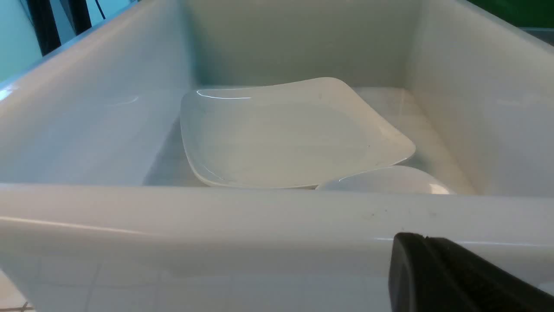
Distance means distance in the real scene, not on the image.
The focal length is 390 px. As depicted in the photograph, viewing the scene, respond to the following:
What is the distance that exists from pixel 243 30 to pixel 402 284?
49.9 cm

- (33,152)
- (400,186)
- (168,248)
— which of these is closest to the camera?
(168,248)

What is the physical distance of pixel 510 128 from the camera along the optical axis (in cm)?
34.5

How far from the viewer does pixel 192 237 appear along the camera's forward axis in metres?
0.139

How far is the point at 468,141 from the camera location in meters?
0.414

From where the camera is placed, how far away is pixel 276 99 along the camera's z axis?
541 mm

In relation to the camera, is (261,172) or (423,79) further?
(423,79)

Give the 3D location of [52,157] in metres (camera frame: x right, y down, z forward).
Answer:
(-0.137, -0.002, 0.238)

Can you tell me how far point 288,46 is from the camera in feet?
1.835

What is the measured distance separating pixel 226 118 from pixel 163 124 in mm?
82

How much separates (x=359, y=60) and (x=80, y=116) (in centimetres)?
41.6

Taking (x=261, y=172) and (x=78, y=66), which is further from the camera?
(x=261, y=172)

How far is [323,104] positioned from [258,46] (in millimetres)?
127

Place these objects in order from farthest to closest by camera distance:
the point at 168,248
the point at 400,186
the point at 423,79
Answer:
the point at 423,79 → the point at 400,186 → the point at 168,248

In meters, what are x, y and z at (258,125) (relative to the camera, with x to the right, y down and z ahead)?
(-0.025, -0.044, 0.481)

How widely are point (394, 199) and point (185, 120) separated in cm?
36.6

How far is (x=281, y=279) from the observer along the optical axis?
15.1 cm

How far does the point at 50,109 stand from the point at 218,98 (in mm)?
310

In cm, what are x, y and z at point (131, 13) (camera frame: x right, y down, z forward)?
(-13.8, -13.8, 36.8)

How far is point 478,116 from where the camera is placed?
0.398 meters

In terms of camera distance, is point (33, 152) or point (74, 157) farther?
point (74, 157)

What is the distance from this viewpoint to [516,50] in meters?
0.343

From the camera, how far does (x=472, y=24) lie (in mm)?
414
